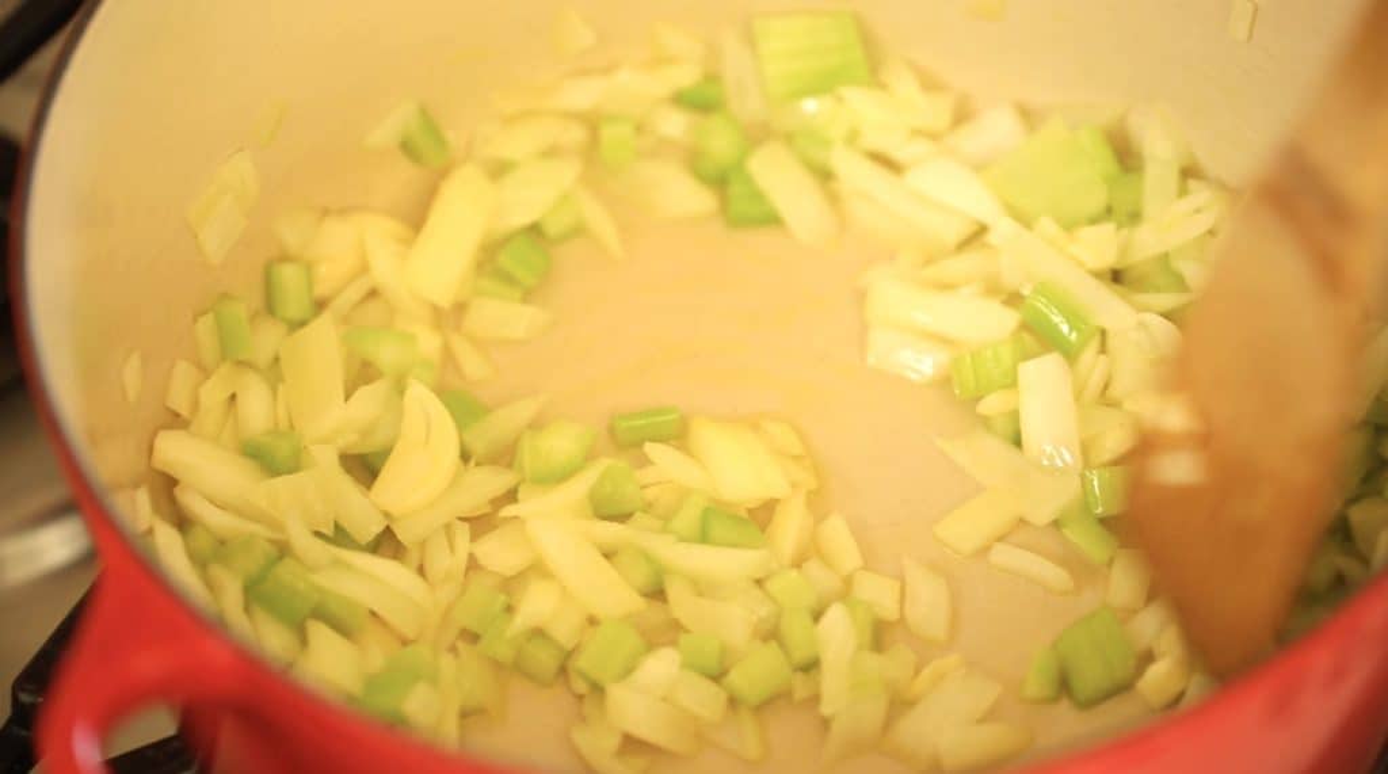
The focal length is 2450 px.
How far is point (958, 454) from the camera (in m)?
0.38
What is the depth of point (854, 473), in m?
0.38
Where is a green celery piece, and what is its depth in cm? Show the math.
Position in the image: (1052, 178)
Edges: (984, 172), (1106, 182)
Apparent span = sqrt((1106 - 984)^2 + (182 - 172)^2) = 122 px
Physical span: about 2.0 cm
Depth = focal length * physical span / apparent span = 2450 * 2.0 / 122 = 40.2 cm
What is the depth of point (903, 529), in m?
0.37
